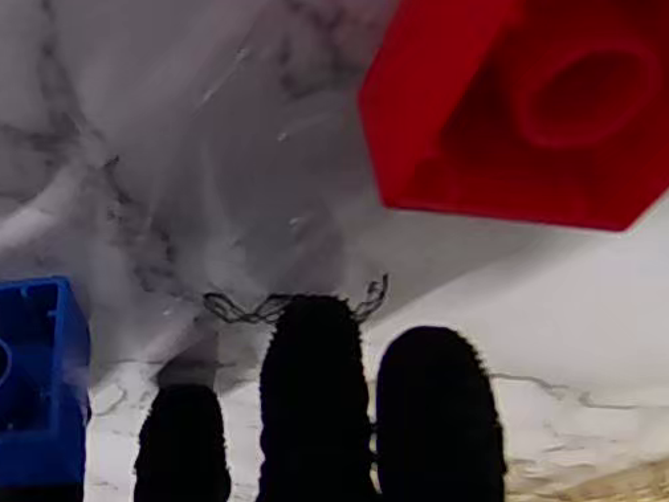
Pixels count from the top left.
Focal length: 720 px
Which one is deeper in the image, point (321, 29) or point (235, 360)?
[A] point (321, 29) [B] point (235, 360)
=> B
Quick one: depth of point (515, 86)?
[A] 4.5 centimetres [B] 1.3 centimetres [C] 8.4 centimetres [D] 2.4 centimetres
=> C
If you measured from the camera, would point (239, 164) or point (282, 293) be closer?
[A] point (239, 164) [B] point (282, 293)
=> A
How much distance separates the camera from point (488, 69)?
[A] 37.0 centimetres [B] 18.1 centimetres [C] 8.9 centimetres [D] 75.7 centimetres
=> C
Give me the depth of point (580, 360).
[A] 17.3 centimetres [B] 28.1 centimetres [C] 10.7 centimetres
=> A
